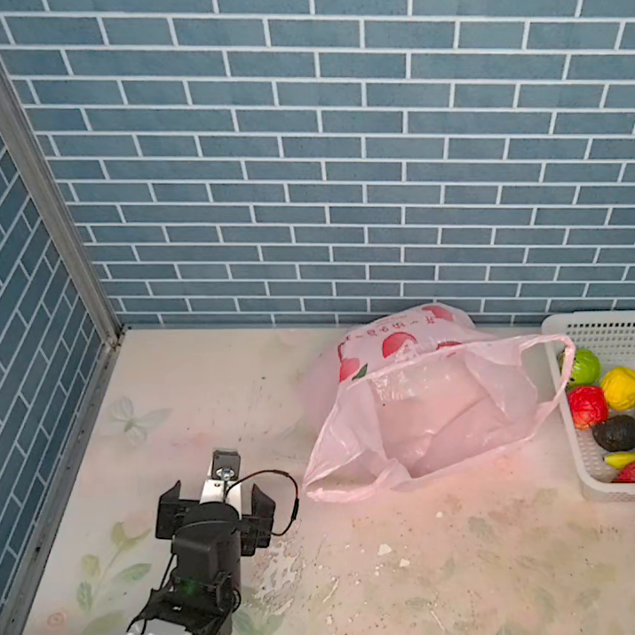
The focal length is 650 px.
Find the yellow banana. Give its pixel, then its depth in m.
(611, 460), 1.017 m
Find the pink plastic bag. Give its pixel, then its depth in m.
(418, 394), 1.133 m
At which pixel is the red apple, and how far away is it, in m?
(587, 405), 1.038 m
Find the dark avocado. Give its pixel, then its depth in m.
(618, 433), 1.020 m
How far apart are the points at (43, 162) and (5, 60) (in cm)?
15.0
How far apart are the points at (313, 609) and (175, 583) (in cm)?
26.3
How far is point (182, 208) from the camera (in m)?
1.070
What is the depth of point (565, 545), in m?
0.965
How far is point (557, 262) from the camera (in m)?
1.169
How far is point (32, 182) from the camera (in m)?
1.014
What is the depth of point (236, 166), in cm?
101.7
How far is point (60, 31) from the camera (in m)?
0.865
